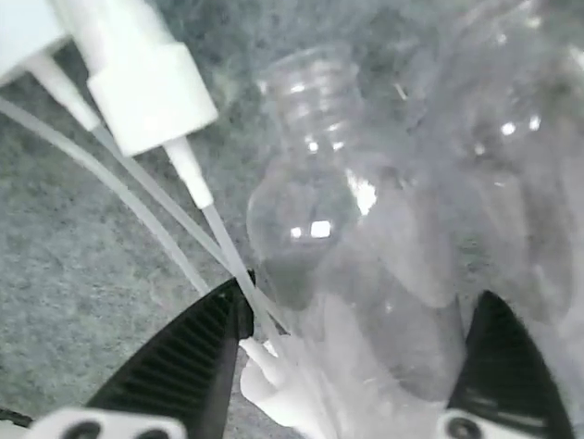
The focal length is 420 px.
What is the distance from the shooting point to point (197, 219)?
12.9cm

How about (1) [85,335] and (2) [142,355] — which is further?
(1) [85,335]

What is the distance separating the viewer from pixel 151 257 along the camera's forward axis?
136mm

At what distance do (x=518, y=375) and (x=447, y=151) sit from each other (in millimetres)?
58

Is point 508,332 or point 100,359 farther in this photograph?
point 100,359

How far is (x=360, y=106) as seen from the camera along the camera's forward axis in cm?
11.1

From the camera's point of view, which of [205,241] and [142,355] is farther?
[205,241]

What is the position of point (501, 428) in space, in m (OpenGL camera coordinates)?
(0.036, -0.036, -0.074)

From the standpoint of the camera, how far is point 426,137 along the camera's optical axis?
115mm

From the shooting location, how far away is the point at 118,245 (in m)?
0.134

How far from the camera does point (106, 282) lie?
0.465ft

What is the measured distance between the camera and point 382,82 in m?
0.108

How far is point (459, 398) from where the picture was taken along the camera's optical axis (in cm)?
8.1

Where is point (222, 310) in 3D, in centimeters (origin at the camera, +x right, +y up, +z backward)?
(-1.9, -2.5, -11.6)

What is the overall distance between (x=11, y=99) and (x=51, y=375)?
110 mm

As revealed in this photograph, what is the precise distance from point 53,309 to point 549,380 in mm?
151

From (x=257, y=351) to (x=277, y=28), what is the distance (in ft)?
0.305
